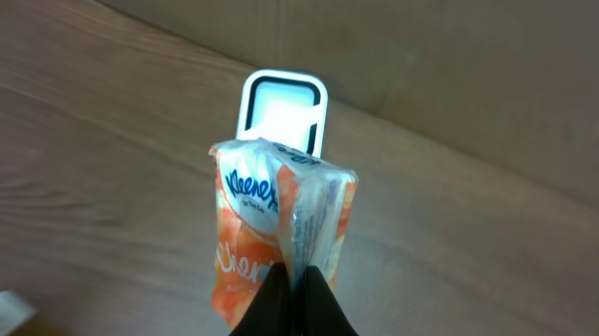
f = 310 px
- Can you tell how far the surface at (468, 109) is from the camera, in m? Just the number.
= 0.347
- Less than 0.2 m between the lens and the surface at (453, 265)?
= no
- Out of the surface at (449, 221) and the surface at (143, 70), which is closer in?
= surface at (449, 221)
